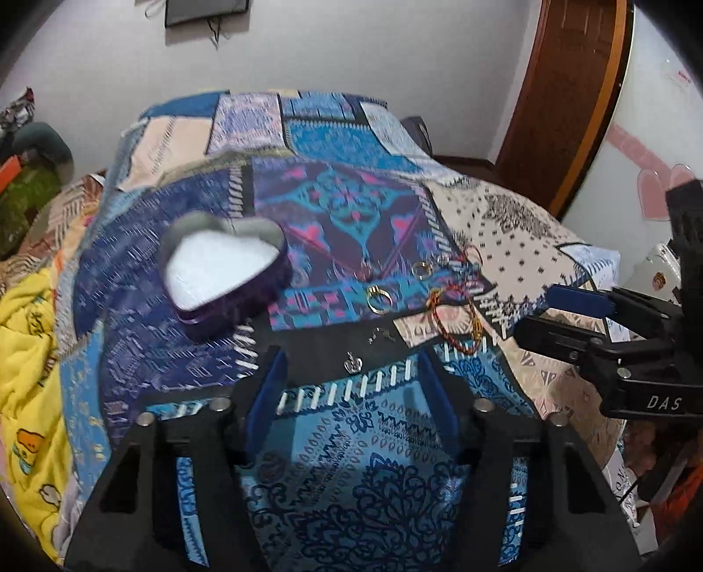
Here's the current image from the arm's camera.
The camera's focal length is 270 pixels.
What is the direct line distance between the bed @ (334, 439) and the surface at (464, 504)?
Close to 100 mm.
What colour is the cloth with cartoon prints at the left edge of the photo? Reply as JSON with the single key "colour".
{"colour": "yellow"}
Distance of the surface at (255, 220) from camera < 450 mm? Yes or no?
Yes
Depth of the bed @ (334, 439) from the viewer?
Maybe 128 mm.
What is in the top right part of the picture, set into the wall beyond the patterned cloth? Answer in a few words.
A brown door
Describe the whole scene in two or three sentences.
A robot gripper's two dark fingers reach over a surface covered with a patchwork-patterned cloth, where a heart-shaped container and several small pieces of jewellery are lying. Another gripper-like device marked 'DAS' comes in from the right, near a person's hand. Behind them are a plain pale wall and a doorway.
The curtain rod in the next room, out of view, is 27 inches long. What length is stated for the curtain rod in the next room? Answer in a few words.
27 inches
